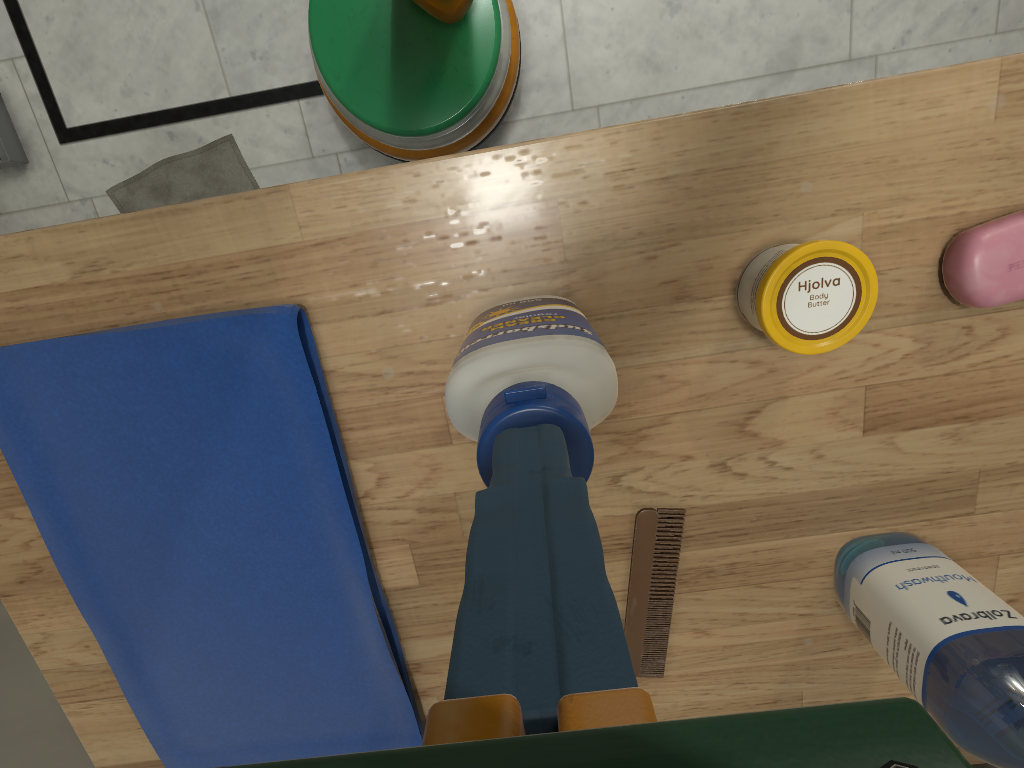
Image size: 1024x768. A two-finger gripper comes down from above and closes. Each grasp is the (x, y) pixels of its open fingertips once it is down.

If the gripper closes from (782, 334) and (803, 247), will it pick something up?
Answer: No

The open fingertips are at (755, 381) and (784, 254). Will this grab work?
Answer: No

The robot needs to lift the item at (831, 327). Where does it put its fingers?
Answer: [[766, 354], [822, 223]]

